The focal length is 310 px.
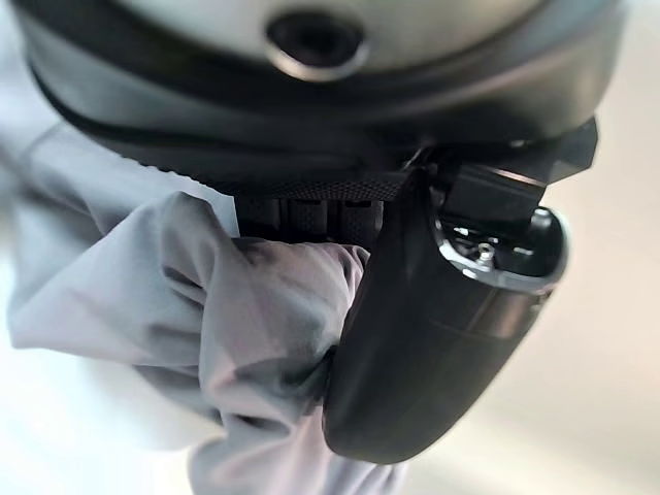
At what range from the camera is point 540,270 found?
0.06 m

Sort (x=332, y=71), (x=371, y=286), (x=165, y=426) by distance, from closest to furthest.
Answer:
(x=332, y=71) < (x=371, y=286) < (x=165, y=426)

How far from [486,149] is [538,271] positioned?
2.6 centimetres

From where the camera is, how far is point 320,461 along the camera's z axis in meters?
0.11

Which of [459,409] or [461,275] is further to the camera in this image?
[459,409]

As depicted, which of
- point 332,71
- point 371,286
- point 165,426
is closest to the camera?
point 332,71

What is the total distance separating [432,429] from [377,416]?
16 mm

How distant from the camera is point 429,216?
64mm

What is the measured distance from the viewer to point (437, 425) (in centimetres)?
8.9

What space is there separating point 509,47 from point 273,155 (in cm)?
4.3

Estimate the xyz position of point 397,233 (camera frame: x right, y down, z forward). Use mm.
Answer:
(12, -6, 71)

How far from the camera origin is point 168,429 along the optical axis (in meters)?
0.20

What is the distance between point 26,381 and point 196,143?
248mm

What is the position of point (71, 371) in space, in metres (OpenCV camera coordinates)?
(-0.175, 0.072, 0.199)

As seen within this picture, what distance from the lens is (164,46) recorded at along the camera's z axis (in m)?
0.04

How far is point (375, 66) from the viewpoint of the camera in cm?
5.0

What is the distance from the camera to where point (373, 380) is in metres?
0.09

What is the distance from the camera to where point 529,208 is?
0.06 metres

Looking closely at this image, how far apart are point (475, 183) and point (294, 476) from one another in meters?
0.11

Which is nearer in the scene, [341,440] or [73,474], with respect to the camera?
[341,440]

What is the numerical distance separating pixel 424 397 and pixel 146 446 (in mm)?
212

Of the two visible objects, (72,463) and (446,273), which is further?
(72,463)

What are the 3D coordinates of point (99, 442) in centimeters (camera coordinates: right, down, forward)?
(-16.3, 12.2, 20.7)
